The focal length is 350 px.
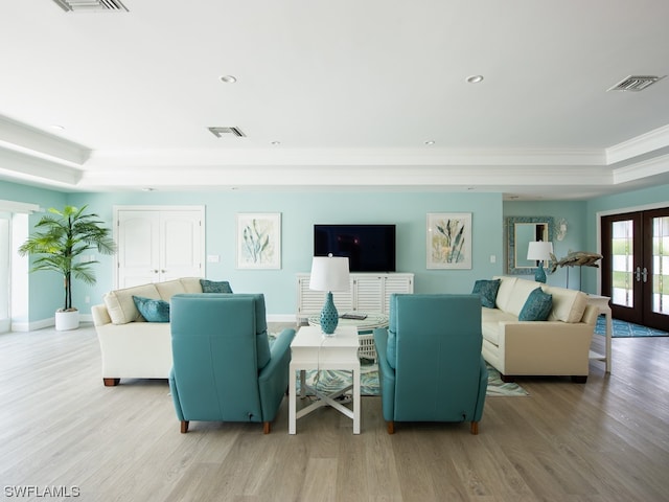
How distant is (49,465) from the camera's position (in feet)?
6.82

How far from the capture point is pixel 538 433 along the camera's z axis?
2.43 meters

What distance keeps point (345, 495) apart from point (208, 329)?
1.23m

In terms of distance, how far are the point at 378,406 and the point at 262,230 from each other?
3.95m

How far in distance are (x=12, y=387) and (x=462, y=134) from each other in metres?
5.32

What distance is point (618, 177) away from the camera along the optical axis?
5.24 metres

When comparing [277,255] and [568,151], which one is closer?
[568,151]

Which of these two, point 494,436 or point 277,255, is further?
point 277,255

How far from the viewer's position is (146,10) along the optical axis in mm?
2031

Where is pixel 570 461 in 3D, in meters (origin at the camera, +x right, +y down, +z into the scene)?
(1.43, 1.28, 2.11)

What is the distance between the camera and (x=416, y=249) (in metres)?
6.02

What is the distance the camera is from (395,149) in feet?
15.5

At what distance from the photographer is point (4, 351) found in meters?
4.36

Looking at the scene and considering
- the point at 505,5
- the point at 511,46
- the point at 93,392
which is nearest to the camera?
the point at 505,5

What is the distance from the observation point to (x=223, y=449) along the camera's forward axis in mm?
2256

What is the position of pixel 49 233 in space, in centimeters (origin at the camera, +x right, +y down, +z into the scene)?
(-436, -26, 535)

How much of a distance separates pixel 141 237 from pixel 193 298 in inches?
182

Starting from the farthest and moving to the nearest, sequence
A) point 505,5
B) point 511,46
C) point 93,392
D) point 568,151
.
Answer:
point 568,151 → point 93,392 → point 511,46 → point 505,5

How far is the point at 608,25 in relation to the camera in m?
2.13

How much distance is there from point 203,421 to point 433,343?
179cm

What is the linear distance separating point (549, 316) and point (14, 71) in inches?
206

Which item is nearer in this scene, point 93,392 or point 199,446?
point 199,446

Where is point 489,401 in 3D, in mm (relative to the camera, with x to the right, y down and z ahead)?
(1324, 1280, 2979)
